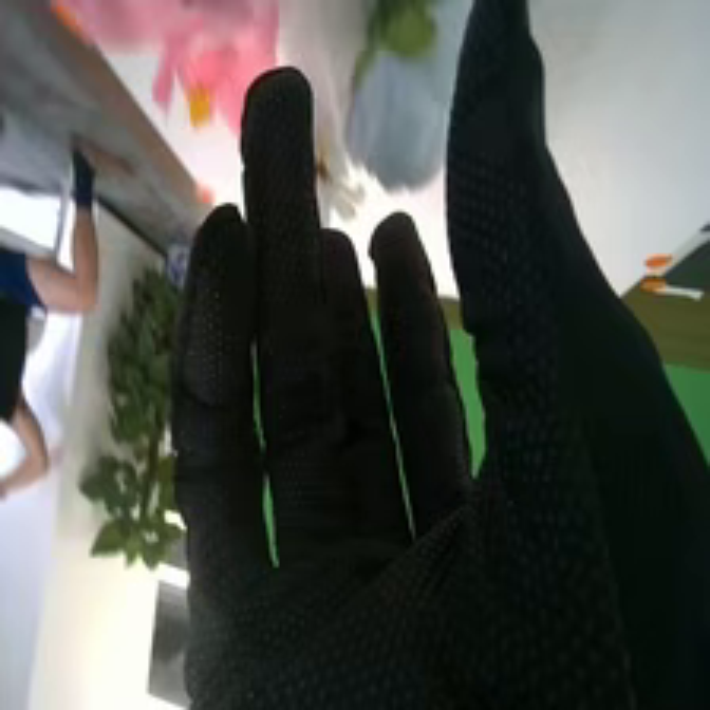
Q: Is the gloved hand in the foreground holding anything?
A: No, it looks empty.
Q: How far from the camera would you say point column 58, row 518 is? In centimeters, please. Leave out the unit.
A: 206
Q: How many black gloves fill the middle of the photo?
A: There is one black glove in the middle.
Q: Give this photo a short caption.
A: A black gloved hand close to the camera
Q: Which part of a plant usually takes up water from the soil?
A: The roots
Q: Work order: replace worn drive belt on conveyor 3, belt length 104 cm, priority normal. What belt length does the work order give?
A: The work order gives a belt length of 104 cm.
